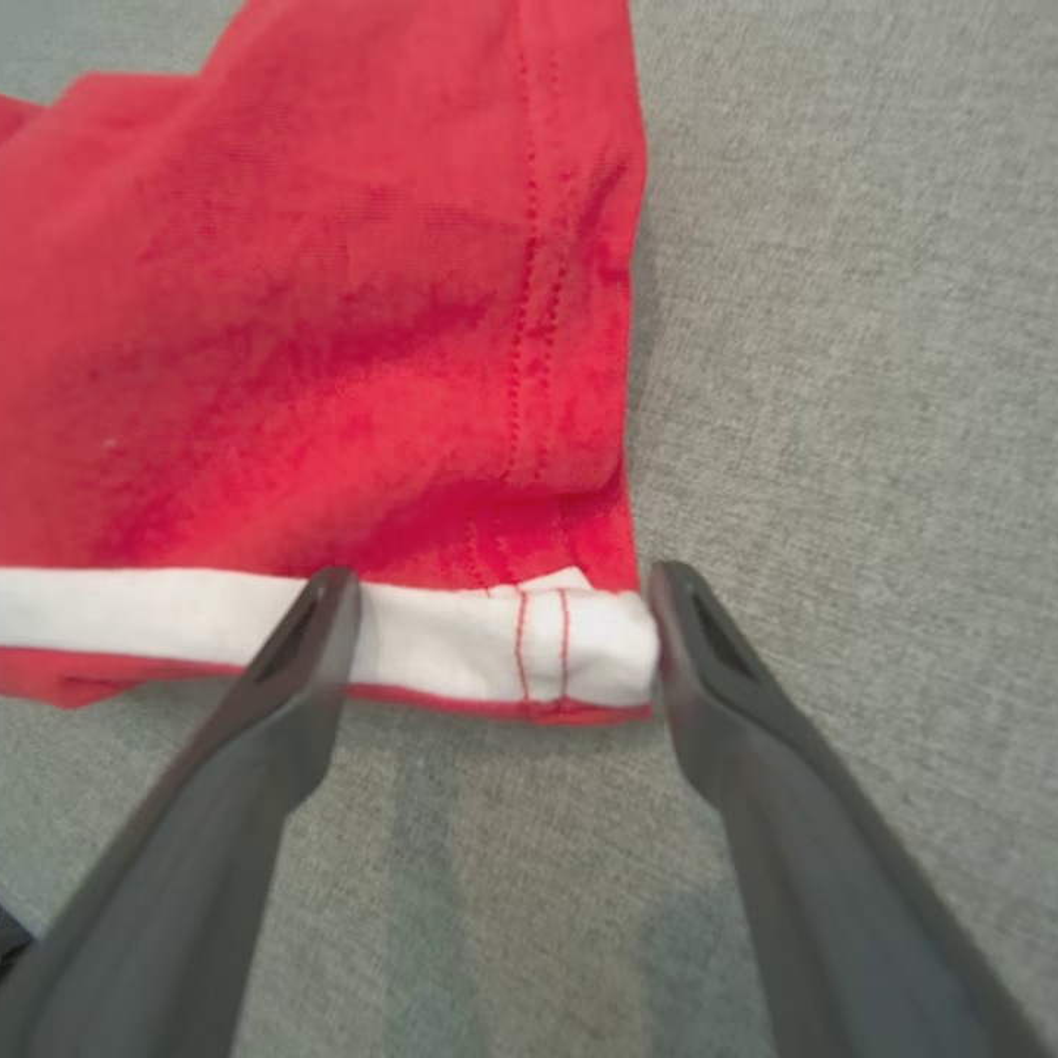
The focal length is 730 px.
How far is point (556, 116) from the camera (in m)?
0.107
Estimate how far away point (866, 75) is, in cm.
14.5
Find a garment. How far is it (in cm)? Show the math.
Pixel: (241, 325)
Opposite edges: (194, 74), (194, 673)
Size in the image = 673 − 74 = 599 px
Real size ≈ 8.6 cm
Distance = focal length × real size ÷ size in the image = 730 × 8.6 ÷ 599 = 10.5 cm
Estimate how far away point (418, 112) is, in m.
0.103
